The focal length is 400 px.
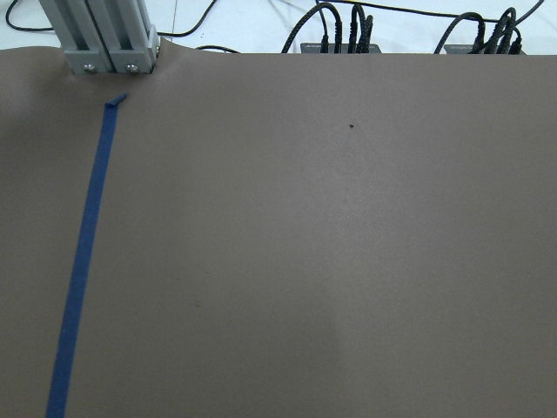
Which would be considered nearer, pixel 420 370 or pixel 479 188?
pixel 420 370

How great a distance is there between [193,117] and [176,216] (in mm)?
86

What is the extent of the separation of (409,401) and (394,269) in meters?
0.078

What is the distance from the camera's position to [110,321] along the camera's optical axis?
240 mm

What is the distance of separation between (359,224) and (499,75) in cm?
19.8

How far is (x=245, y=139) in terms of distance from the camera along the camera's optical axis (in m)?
0.305

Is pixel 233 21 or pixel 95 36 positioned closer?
pixel 95 36

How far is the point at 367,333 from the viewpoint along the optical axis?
0.802 ft

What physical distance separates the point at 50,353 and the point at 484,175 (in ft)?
1.024

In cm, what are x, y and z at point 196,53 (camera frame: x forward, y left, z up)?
(34.2, 7.1, 13.1)

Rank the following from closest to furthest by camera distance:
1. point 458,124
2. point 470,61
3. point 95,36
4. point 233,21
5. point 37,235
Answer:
point 37,235 < point 95,36 < point 458,124 < point 470,61 < point 233,21

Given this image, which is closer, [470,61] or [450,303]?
[450,303]

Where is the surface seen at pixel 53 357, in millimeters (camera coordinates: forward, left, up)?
(230, 129, -86)

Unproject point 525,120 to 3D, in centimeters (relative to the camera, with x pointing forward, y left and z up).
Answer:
(32.7, -20.0, 7.1)

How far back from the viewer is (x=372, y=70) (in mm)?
344

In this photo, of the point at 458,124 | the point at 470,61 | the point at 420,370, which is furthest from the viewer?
the point at 470,61

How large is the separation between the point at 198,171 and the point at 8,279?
138mm

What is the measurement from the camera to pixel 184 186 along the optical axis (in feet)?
0.933

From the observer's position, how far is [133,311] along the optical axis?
0.244 metres

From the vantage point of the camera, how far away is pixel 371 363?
9.31 inches

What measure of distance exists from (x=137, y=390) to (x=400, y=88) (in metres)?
0.293

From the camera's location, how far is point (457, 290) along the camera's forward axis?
0.259 metres

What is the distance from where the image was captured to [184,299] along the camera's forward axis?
249mm
